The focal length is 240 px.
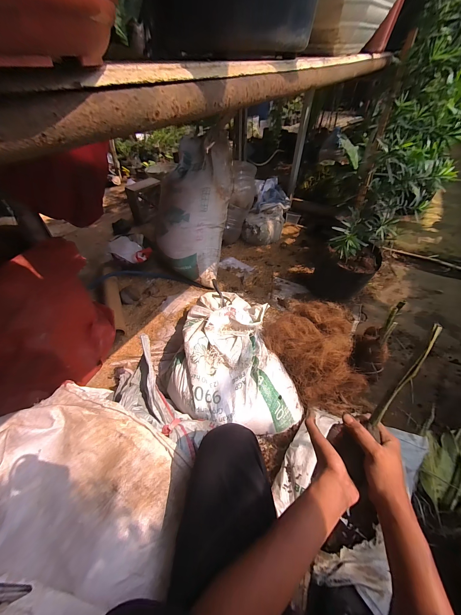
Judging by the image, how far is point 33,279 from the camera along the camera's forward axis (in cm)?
70.5

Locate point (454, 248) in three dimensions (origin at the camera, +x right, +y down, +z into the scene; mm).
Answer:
(1277, -337, 1346)

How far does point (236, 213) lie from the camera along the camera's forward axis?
4.858ft

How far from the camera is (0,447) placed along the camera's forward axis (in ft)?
1.462

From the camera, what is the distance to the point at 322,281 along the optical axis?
3.944 feet

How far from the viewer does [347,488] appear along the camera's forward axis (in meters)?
0.353

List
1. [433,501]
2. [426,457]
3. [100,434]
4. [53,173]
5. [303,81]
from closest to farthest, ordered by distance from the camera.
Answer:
[303,81]
[100,434]
[433,501]
[426,457]
[53,173]

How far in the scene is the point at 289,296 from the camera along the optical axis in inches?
47.73

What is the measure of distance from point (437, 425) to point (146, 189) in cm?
192.3

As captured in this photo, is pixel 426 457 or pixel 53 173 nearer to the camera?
pixel 426 457

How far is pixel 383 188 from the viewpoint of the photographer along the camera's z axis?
878 millimetres

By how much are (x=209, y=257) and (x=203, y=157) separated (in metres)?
0.450

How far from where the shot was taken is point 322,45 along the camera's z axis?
0.438 meters

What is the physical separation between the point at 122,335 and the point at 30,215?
582 mm

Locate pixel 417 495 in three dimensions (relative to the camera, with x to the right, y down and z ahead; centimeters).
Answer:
(48.2, 48.4, 60.8)

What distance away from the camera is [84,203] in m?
1.031

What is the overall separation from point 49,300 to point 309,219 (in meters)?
1.529

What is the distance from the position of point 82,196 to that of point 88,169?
0.115 metres

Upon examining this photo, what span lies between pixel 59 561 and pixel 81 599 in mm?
65

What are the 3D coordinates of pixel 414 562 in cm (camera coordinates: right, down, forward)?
(22.8, 31.7, 29.4)

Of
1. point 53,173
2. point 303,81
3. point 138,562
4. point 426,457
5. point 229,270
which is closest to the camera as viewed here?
point 303,81

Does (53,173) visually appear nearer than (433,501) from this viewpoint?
No

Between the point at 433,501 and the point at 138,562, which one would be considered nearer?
the point at 138,562
